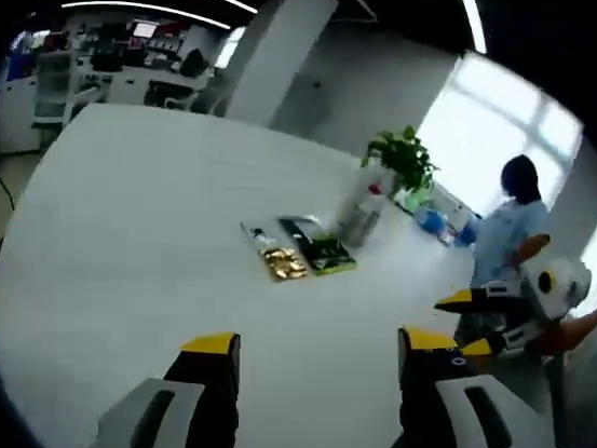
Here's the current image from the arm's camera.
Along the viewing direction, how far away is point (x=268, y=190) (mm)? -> roughly 535 mm
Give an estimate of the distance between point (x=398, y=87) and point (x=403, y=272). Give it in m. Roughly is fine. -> roughly 2.66 m
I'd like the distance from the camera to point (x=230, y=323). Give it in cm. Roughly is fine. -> roughly 23 cm
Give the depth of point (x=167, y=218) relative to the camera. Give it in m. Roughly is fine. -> roughly 0.31 m
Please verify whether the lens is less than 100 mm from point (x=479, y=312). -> no
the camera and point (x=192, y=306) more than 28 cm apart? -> no
